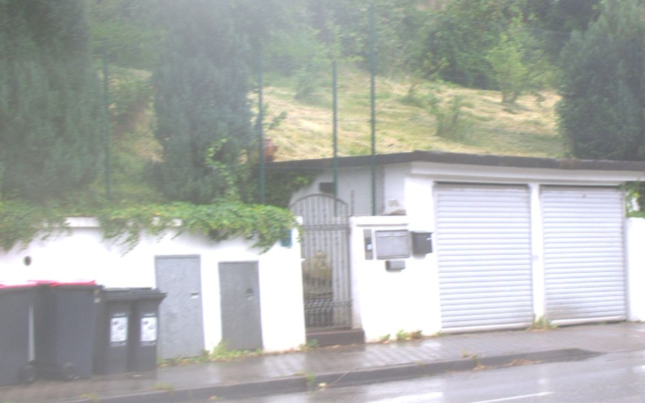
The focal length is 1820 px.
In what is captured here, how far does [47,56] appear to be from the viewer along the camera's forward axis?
19.9 m

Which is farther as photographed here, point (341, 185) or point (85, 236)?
point (341, 185)

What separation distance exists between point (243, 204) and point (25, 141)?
3.28 meters

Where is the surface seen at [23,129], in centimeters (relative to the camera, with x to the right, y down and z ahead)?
(-323, -78, 1959)

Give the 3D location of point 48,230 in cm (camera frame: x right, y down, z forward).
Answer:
(-292, 30, 1934)

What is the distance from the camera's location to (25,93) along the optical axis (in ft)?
64.4

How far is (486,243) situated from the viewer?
25948mm

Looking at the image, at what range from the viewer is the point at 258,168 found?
25.7 m

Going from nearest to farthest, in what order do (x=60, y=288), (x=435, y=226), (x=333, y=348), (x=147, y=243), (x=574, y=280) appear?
(x=60, y=288), (x=147, y=243), (x=333, y=348), (x=435, y=226), (x=574, y=280)

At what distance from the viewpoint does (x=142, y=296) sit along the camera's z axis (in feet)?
65.0

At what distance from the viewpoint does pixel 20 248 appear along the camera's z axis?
19162mm

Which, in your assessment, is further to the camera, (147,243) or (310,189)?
(310,189)

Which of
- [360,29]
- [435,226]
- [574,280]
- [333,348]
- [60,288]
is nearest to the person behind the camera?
[60,288]

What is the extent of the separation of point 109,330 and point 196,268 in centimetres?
235

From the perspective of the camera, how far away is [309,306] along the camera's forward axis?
22.7 metres

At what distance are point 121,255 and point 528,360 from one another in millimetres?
5166

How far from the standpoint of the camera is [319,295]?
22984 mm

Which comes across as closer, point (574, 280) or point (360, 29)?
point (574, 280)

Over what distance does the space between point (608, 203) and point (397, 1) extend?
21009 mm

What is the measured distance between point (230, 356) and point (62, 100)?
12.3 feet

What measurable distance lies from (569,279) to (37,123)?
10.7 metres

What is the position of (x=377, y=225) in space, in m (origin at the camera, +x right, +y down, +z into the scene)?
(0.73, 0.32, 24.06)

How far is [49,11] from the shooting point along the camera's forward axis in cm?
2005
